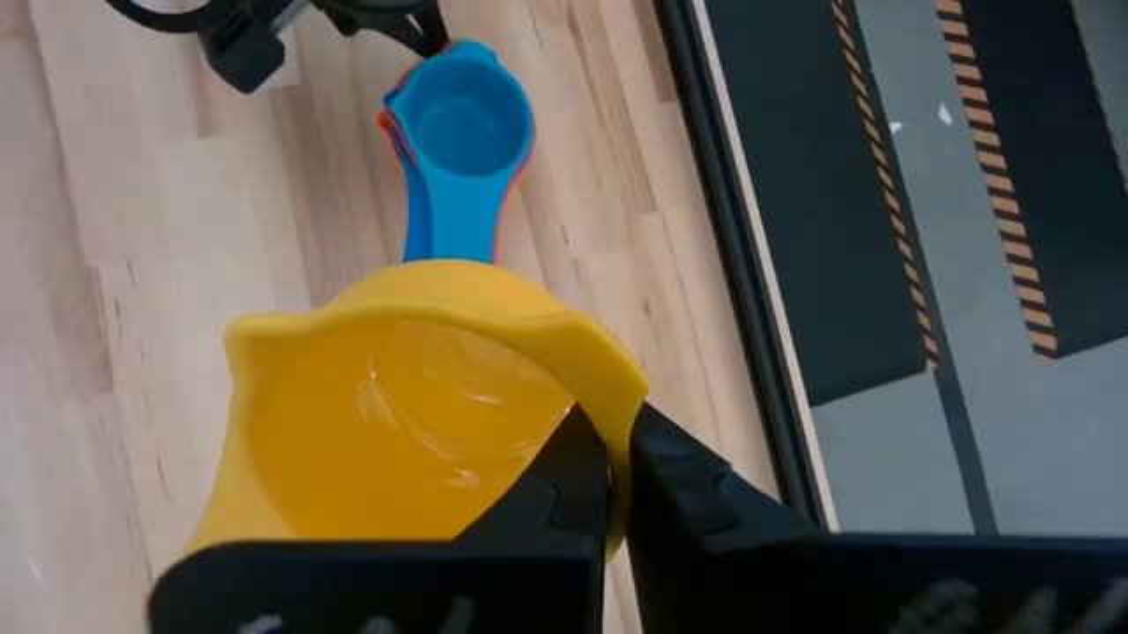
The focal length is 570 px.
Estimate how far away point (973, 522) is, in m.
1.460
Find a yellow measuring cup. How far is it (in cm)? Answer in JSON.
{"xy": [409, 388], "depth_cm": 12.7}
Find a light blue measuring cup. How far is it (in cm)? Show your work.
Position in the image: (455, 120)
Edge pixels: (403, 164), (533, 141)
Size in pixels = √((533 − 403)² + (164 − 141)²) = 132 px
Real size ≈ 7.3 cm
Depth = focal length × real size ÷ size in pixels = 570 × 7.3 ÷ 132 = 31.5 cm
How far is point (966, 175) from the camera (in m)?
1.544
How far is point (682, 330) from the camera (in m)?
0.401
